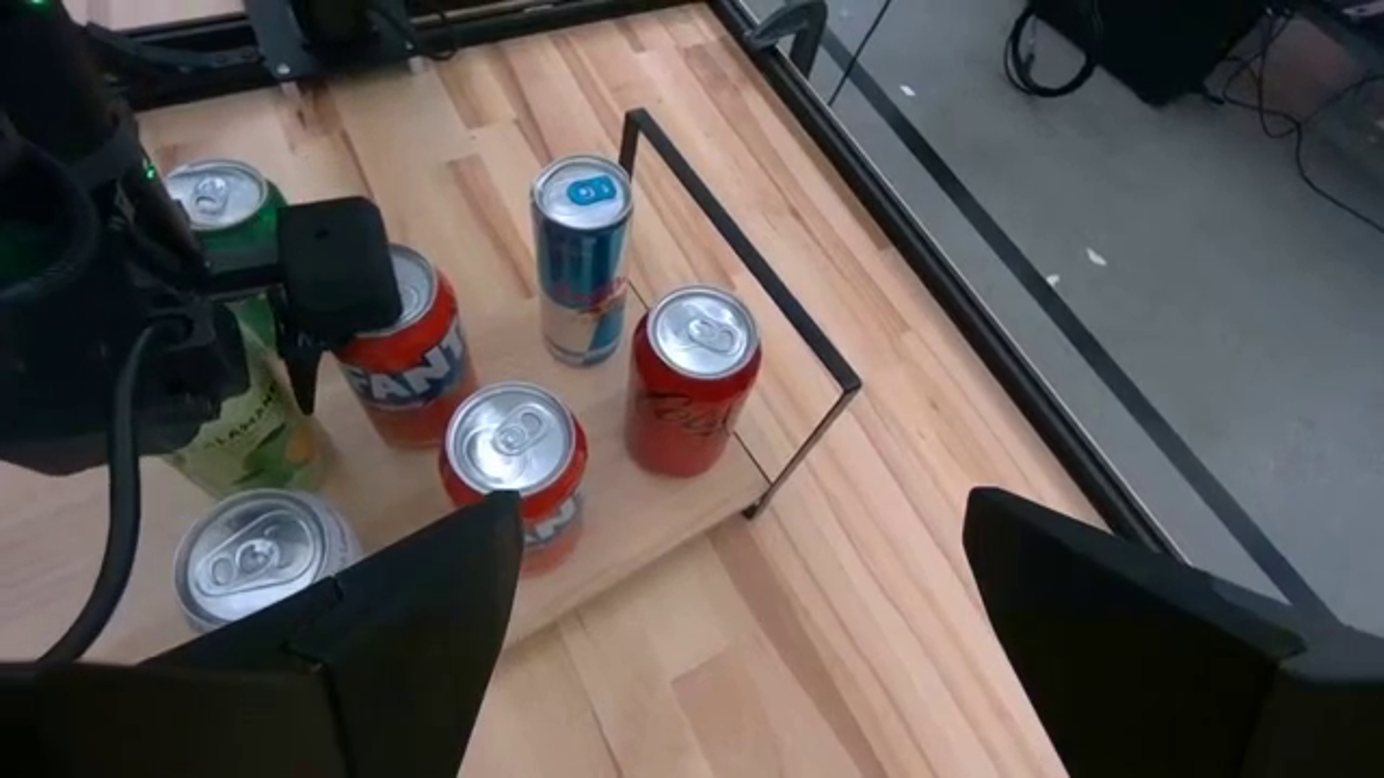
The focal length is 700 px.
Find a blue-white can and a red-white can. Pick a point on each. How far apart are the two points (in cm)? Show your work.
Blue-white can: at (578, 247), depth ~ 36.3 cm
Red-white can: at (515, 452), depth ~ 30.1 cm
Gap in the image plane ~ 10.2 cm
Depth gap = 36.3 - 30.1 = 6.2 cm
Total distance = sqrt(gap in the image plane**2 + depth gap**2) = sqrt(10.2**2 + 6.2**2) = 11.9 cm
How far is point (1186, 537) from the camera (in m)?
1.503
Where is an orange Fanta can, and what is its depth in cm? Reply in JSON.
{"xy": [411, 344], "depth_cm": 32.9}
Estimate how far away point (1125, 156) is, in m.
2.086
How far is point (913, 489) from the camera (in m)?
0.507
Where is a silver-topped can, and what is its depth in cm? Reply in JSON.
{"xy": [258, 550], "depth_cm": 26.9}
